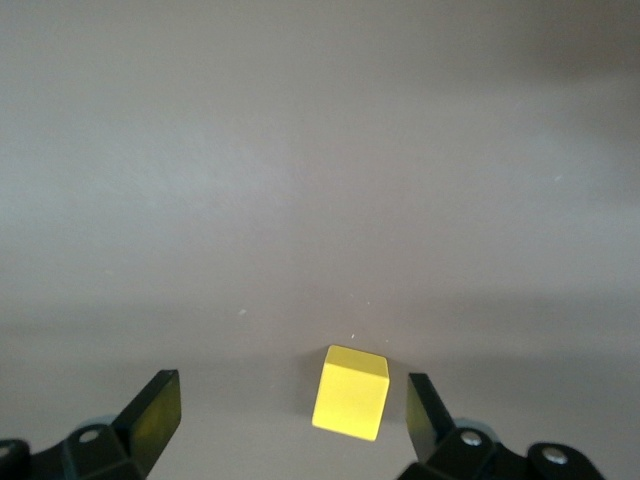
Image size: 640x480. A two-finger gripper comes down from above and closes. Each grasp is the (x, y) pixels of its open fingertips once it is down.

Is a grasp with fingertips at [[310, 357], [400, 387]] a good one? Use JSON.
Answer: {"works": true}

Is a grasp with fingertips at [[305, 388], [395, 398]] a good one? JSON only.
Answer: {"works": true}

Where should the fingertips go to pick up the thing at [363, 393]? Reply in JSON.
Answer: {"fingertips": [[309, 374], [395, 396]]}

